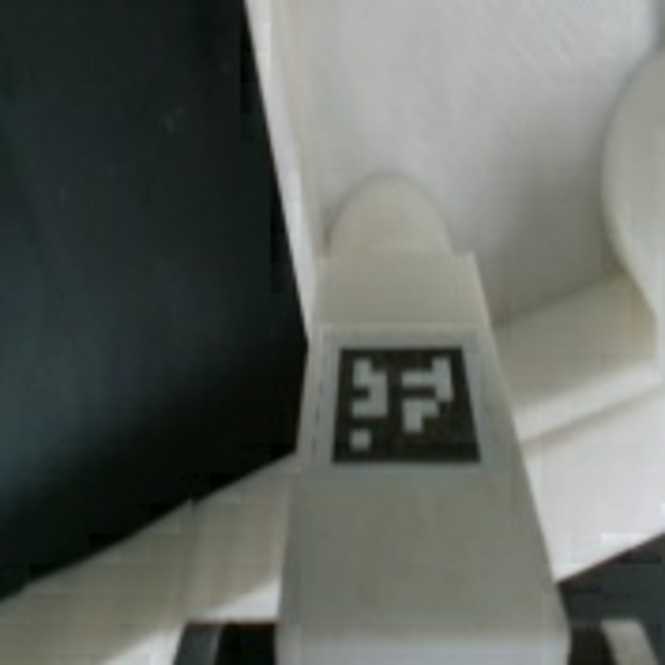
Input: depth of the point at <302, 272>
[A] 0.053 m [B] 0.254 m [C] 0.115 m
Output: C
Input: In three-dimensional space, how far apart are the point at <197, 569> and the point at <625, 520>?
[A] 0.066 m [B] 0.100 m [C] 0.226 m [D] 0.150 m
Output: B
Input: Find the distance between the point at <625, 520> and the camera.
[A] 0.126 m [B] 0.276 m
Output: A
